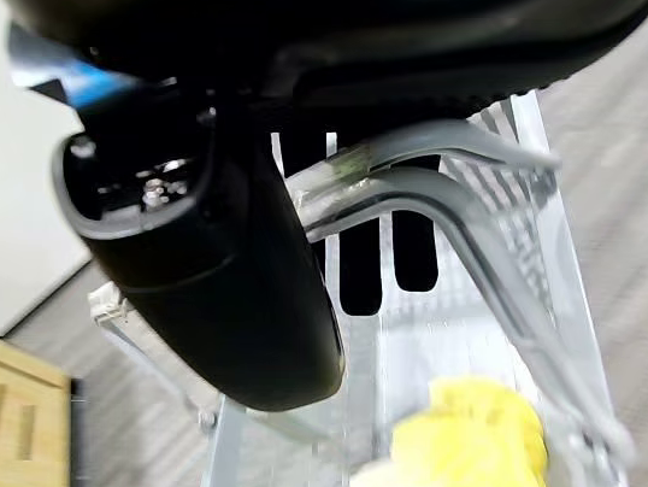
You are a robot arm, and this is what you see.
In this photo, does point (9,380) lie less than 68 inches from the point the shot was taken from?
yep
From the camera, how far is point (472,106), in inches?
about 2.9 inches
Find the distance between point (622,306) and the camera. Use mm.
about 609 millimetres
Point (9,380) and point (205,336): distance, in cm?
about 138.7 centimetres
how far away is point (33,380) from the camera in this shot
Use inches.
about 44.5 inches
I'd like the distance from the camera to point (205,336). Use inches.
about 2.4 inches
